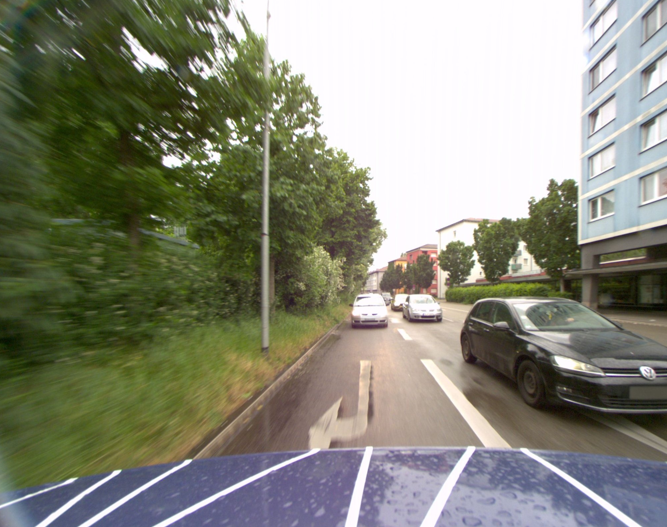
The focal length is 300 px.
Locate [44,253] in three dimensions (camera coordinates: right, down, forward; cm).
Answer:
(-342, -8, 413)

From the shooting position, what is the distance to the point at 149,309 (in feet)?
16.9

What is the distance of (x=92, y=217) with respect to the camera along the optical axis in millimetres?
4958

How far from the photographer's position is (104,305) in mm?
4174

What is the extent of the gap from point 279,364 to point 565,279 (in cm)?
2497

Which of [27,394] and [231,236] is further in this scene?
[231,236]

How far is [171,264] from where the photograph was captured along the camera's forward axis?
667 cm

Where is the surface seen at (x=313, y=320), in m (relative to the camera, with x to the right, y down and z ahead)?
(-0.76, 2.41, 12.61)

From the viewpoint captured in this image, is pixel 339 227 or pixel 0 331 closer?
pixel 0 331

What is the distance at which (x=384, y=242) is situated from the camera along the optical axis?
239 ft

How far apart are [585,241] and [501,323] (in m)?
19.3

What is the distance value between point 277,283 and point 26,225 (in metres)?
8.44

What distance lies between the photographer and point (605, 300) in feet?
67.8

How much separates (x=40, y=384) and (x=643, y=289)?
27.7 metres

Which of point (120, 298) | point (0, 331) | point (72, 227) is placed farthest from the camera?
point (72, 227)

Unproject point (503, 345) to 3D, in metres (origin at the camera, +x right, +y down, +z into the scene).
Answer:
(2.70, 1.29, 4.36)

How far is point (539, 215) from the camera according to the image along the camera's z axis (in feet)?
70.9

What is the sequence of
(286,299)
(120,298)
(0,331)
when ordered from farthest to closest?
(286,299) → (120,298) → (0,331)

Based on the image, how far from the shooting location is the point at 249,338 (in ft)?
23.9

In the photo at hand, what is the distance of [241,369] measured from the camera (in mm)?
4936

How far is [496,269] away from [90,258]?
37183 millimetres

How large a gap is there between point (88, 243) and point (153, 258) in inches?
58.5

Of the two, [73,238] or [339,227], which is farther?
[339,227]
